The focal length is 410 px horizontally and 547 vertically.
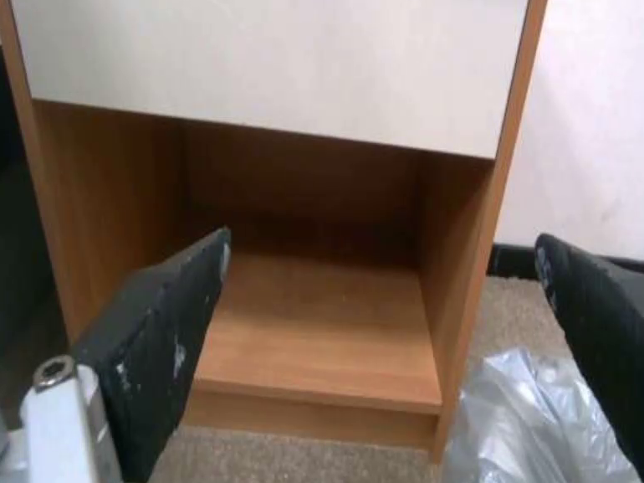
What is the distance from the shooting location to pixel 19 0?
305mm

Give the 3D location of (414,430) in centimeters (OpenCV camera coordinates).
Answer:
(10.3, 15.9, 44.9)

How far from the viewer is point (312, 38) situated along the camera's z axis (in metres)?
0.292

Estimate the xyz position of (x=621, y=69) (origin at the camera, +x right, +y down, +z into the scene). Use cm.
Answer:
(44.6, -19.2, 56.9)

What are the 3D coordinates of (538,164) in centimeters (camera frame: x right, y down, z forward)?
(35.0, -9.4, 63.2)

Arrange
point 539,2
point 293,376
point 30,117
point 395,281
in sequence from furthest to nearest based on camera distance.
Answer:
point 395,281 > point 293,376 > point 30,117 > point 539,2

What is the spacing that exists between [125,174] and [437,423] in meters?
0.410

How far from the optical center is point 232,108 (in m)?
0.316

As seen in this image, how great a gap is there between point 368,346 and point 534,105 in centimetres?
39.0

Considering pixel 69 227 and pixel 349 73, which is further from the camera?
pixel 69 227

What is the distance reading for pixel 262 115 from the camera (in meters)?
0.316

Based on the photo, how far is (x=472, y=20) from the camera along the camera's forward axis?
0.278 m

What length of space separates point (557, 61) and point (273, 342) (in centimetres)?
50.7

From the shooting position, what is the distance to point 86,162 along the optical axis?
0.406m

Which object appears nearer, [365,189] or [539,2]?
[539,2]

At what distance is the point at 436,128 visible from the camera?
30.8 centimetres

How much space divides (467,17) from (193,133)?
0.485 meters

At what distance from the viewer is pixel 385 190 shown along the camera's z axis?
65.9 cm

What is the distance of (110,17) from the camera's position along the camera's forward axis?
0.301m

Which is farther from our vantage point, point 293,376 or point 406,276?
point 406,276

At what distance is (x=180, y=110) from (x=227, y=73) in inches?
1.77

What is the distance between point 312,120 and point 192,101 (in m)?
0.091

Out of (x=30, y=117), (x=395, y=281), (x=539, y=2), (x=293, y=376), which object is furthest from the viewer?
(x=395, y=281)
